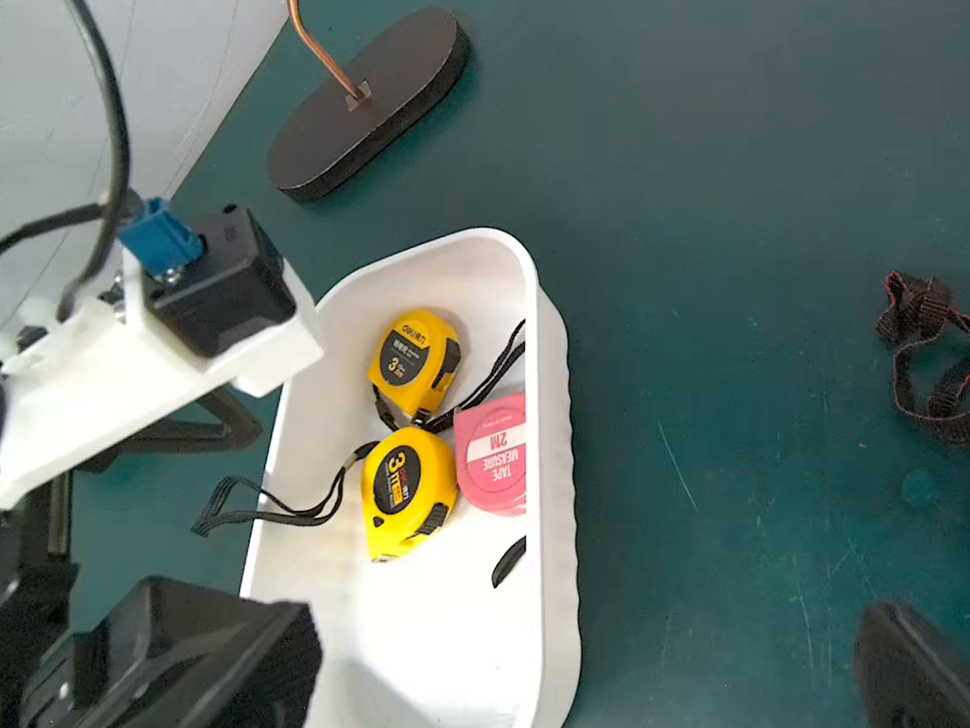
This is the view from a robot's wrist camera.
The left-right offset of the shallow white plastic storage box at 448,674 with respect to the end effector is 6.2 cm to the left.
The approach depth from the fingertips to the shallow white plastic storage box at 448,674 is about 12.2 cm.
The black round label at 396,480 is located 25.7 cm from the end effector's fingertips.
From the wrist cam's viewpoint, getting the tool on the shallow white plastic storage box at 448,674 means going down.
